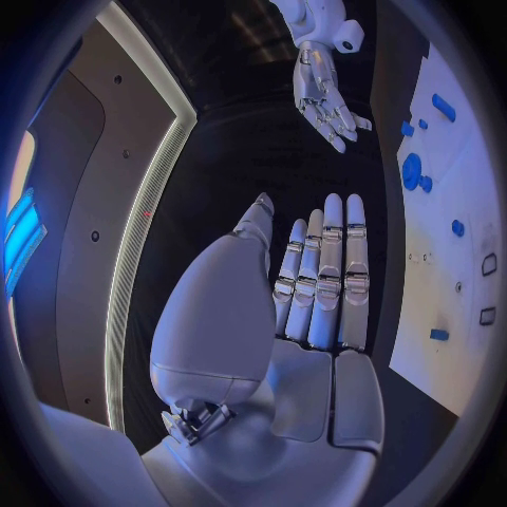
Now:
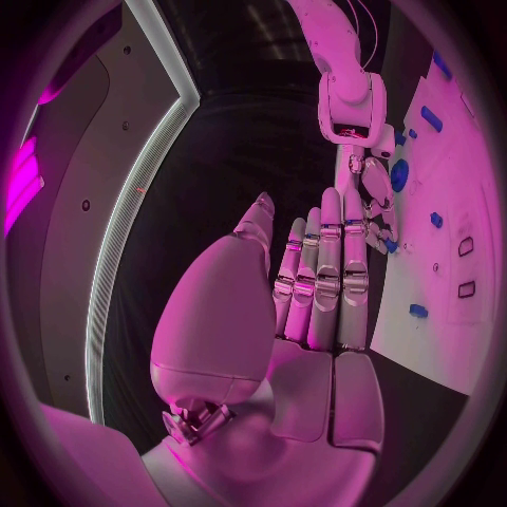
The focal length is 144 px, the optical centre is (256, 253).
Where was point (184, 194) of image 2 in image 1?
[190, 214]
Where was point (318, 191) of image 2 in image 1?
[322, 197]
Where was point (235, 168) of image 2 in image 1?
[237, 181]
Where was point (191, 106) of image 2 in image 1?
[189, 124]
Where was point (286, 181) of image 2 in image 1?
[291, 188]
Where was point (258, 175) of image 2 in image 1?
[261, 186]
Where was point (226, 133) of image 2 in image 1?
[226, 147]
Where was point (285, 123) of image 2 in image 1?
[284, 127]
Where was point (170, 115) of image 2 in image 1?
[169, 136]
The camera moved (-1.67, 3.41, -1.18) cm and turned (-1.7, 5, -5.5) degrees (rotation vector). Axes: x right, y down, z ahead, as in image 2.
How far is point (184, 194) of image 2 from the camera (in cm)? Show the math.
In image 1: (190, 214)
Lens distortion: too large to triangulate
Estimated depth ≈ 88.9 cm
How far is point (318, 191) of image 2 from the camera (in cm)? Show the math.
In image 1: (322, 197)
Lens distortion: too large to triangulate
Estimated depth ≈ 67.0 cm
